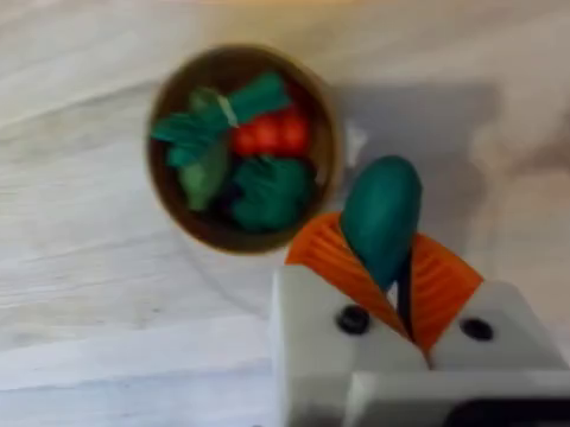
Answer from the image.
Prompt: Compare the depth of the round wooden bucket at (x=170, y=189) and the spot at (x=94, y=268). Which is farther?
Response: The spot at (x=94, y=268)

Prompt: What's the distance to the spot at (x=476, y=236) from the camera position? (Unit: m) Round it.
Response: About 0.36 m

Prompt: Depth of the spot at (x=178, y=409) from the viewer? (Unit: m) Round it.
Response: About 0.43 m

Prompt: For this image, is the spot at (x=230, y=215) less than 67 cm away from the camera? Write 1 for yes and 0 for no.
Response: 1

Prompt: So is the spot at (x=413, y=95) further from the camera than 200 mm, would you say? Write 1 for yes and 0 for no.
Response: 1

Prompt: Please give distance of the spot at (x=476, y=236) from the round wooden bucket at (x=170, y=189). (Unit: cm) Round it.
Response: About 25 cm

